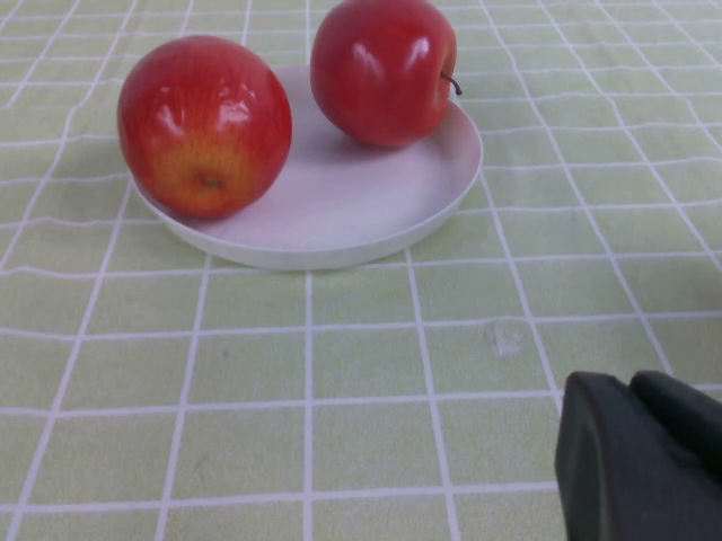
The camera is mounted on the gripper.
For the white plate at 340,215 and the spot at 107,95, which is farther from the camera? The spot at 107,95.
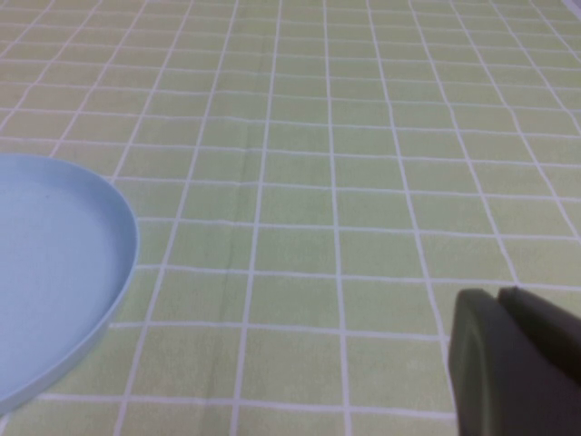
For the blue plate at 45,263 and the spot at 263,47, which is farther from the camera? The spot at 263,47.
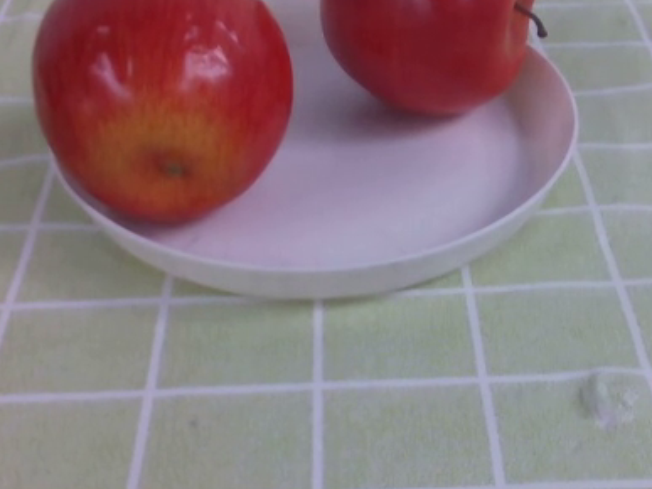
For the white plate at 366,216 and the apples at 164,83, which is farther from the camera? The white plate.
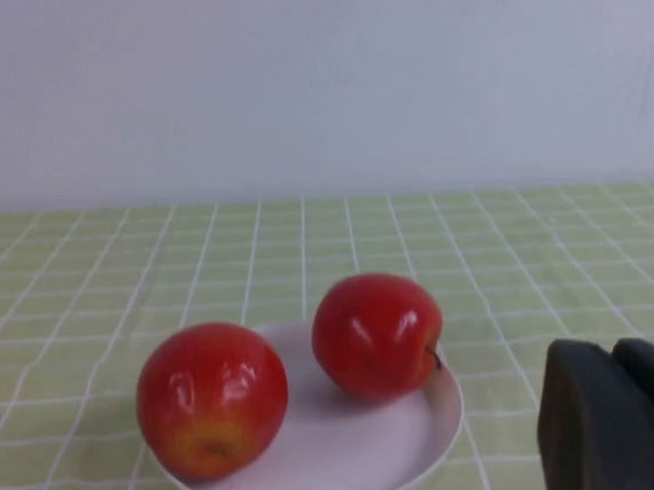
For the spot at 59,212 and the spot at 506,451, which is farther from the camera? The spot at 59,212.
